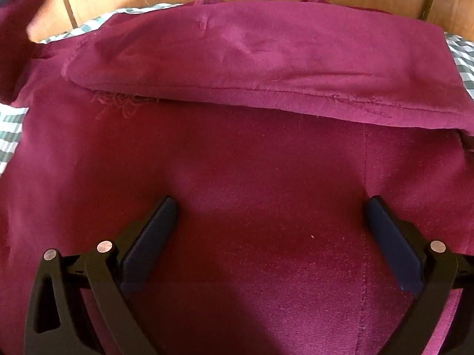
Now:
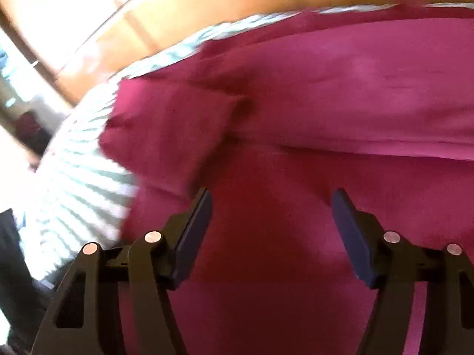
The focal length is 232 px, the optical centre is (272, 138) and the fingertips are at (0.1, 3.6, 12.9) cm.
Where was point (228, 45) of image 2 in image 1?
[129, 18]
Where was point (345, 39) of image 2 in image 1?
[227, 9]
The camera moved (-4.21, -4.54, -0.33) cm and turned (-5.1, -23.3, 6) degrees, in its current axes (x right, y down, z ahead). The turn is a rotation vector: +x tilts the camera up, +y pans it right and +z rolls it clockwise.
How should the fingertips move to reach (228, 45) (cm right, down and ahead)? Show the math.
In image 1: (129, 18)
Lens distortion: too large to triangulate
Depth by eye ≈ 29.6 cm
Right of the camera ≈ -6.1 cm
Down from the camera ≈ -12.8 cm
Offset = (right, down, depth) − fingertips = (-6.1, -12.8, 29.6) − (0.1, 3.6, 12.9) = (-6.2, -16.4, 16.7) cm
If I closed now, would that point be between the fingertips? no
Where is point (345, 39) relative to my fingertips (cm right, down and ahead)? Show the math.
In image 1: (227, 9)
Lens distortion: too large to triangulate
Depth by eye ≈ 18.1 cm
Right of the camera ≈ 6.4 cm
Down from the camera ≈ -8.6 cm
Offset = (right, down, depth) − fingertips = (6.4, -8.6, 18.1) − (0.1, 3.6, 12.9) = (6.3, -12.2, 5.2) cm
If I closed now, would that point be between the fingertips? no
